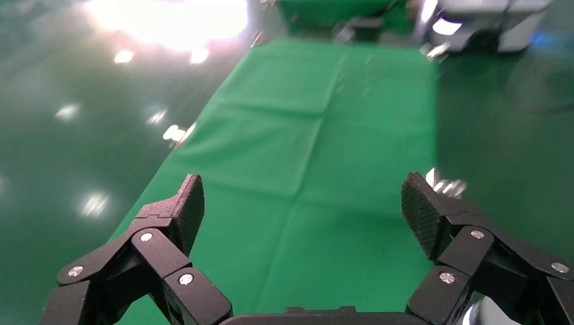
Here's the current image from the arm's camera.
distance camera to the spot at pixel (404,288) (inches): 20
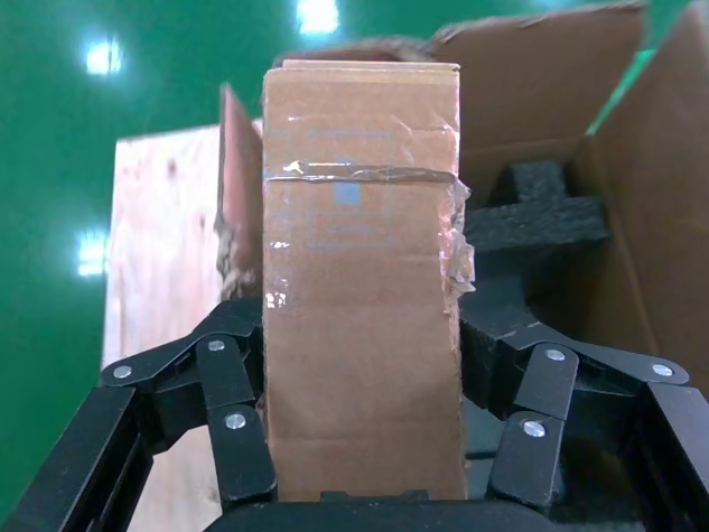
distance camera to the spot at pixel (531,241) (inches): 15
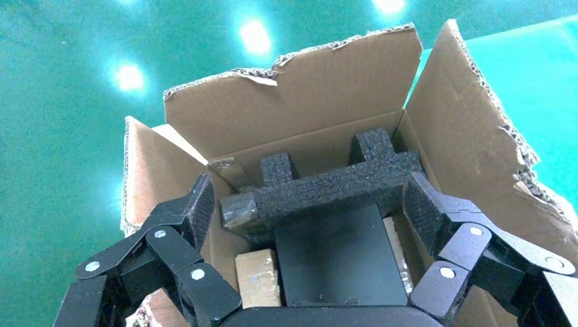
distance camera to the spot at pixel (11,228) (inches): 18
